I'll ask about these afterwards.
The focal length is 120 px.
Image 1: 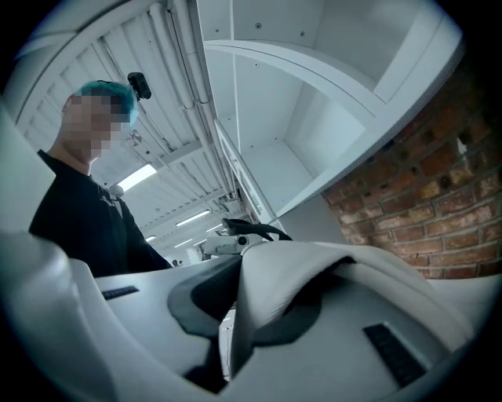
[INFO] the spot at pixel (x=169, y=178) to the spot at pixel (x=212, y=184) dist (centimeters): 117
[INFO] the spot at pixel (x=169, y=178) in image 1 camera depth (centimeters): 216
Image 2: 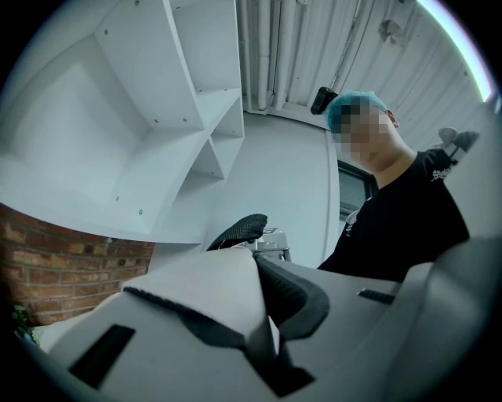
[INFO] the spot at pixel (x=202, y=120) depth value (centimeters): 27
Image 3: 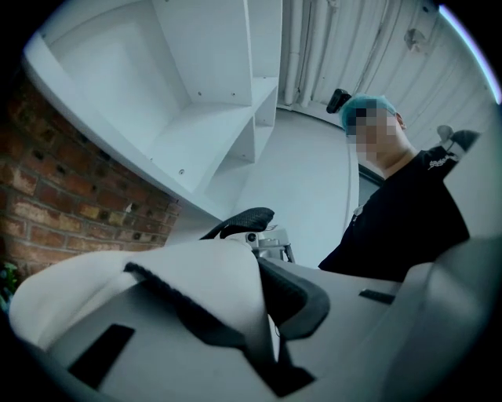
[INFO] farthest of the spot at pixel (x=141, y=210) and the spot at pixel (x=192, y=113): spot at pixel (x=141, y=210)
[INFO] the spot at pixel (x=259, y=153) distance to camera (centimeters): 61
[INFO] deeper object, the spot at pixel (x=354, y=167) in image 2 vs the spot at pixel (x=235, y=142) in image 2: spot at pixel (x=354, y=167) in image 2
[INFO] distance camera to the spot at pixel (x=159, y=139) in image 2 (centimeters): 29
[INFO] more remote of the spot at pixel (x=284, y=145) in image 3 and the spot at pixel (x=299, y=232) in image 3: spot at pixel (x=284, y=145) in image 3
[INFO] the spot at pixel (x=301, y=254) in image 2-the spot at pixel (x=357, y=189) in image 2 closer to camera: spot at pixel (x=301, y=254) in image 2
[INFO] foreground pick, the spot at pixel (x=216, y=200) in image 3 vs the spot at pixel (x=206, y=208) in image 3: spot at pixel (x=206, y=208) in image 3
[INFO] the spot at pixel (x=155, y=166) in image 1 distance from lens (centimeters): 154
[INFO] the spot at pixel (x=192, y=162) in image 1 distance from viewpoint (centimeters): 211
